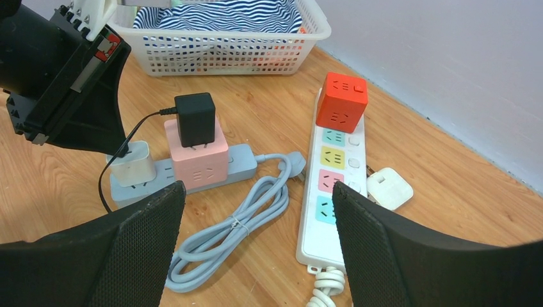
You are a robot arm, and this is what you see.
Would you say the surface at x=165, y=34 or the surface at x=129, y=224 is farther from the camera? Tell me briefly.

the surface at x=165, y=34

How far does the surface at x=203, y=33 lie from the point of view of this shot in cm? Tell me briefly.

Depth: 39.0 cm.

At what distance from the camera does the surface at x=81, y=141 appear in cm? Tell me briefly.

Depth: 23.3 cm.

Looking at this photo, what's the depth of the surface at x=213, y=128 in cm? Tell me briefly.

27.8 cm, roughly.

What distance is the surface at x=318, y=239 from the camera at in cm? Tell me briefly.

Roughly 30.4 cm.

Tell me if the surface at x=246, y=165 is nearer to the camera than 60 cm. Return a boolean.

True

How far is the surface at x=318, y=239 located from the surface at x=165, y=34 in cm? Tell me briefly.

~33.3 cm

